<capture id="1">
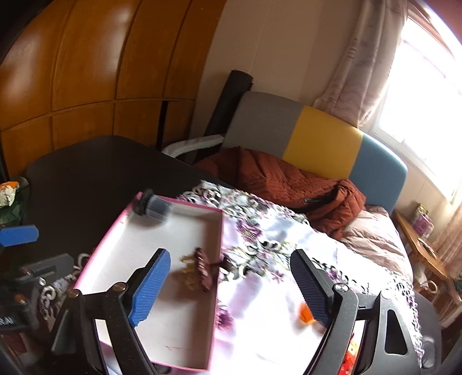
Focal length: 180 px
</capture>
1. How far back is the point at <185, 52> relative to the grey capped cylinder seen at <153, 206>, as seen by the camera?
606 millimetres.
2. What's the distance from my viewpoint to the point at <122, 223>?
283 millimetres.
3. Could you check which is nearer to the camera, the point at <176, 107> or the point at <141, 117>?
The point at <141, 117>.
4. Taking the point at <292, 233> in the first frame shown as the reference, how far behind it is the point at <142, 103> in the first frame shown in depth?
492 millimetres.
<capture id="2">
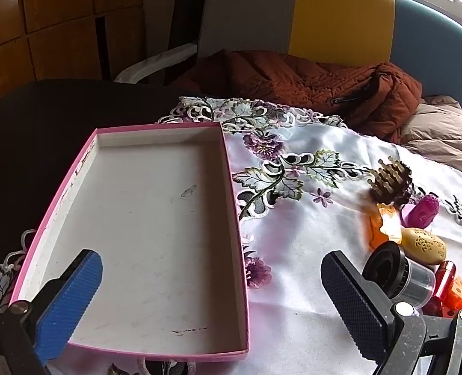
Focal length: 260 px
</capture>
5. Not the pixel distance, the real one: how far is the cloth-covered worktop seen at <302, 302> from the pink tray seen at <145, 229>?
165 millimetres.
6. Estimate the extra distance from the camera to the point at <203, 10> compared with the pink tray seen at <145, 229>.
711 millimetres.
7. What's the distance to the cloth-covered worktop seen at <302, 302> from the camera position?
205 millimetres.
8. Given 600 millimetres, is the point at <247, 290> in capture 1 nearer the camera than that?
Yes.
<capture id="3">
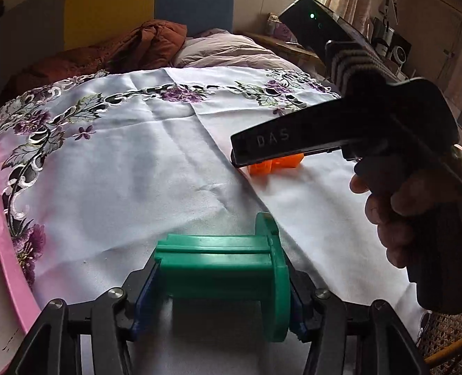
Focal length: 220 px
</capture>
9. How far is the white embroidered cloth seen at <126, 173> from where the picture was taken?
165 millimetres.
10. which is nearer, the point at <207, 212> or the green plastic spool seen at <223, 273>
The green plastic spool seen at <223, 273>.
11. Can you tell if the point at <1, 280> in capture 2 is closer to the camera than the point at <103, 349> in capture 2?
No.
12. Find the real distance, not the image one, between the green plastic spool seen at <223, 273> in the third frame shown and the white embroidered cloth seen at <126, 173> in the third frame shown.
124 millimetres.
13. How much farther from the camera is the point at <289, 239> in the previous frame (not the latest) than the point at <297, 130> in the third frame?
160 millimetres.
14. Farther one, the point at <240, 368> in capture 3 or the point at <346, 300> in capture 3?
The point at <346, 300> in capture 3.
